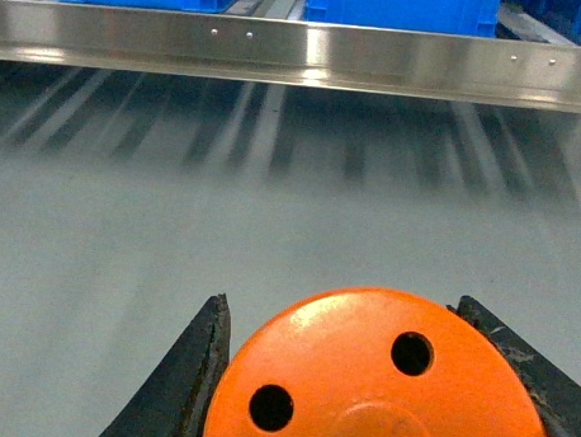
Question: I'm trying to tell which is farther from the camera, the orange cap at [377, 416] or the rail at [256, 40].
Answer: the rail

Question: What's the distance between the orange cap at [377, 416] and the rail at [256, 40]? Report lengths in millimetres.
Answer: 796 millimetres

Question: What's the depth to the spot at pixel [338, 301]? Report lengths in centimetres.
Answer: 7.5 centimetres

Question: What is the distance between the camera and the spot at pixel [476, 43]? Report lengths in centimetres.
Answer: 77.3 centimetres

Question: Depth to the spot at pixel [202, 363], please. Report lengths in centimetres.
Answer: 7.3 centimetres

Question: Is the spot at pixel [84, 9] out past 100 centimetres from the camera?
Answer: no

